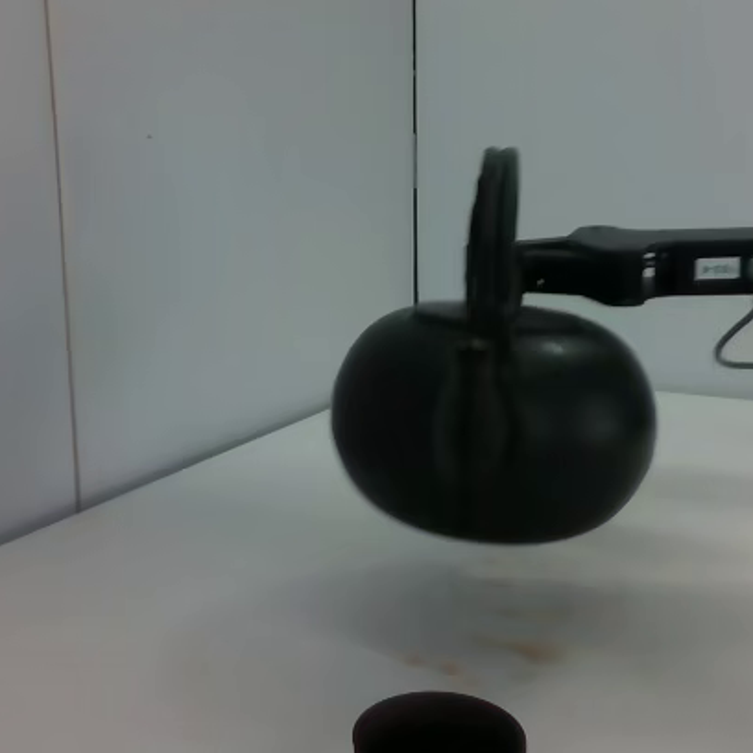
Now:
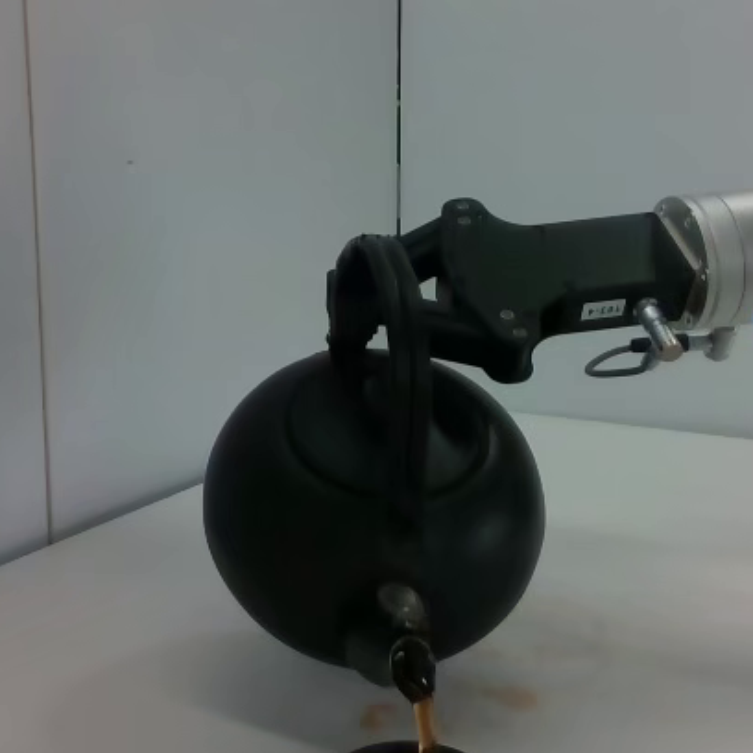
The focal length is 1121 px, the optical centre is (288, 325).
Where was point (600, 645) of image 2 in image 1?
[621, 601]
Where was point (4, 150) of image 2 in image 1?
[33, 127]
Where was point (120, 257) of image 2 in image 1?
[147, 231]
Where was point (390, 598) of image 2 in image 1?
moved
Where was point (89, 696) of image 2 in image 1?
[127, 652]
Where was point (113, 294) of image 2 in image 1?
[140, 267]
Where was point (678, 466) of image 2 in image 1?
[698, 431]
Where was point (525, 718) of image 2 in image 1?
[548, 671]
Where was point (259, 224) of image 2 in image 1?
[281, 197]
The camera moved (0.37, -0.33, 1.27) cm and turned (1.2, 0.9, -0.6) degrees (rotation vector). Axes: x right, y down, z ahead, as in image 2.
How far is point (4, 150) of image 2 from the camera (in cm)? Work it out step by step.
Same point in image 1: (33, 127)
Lens distortion: small
With the camera's turn undone = (33, 127) rotated by (-1.2, -0.9, 0.6) degrees = (17, 148)
Parallax in x = 17 − 4 = 13 px
Pixels from centre = 17 − 288 = -271 px
Depth = (focal length × move right − pixels from centre × move ahead) ÷ parallax = (1121 × 0.37 − (-271) × 1.27) ÷ 13 = (414.77 − (-344.17)) ÷ 13 = 758.94 ÷ 13 = 58.4 cm
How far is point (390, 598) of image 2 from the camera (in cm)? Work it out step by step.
Same point in image 1: it moved, so can't triangulate
Depth ≈ 35.3 cm
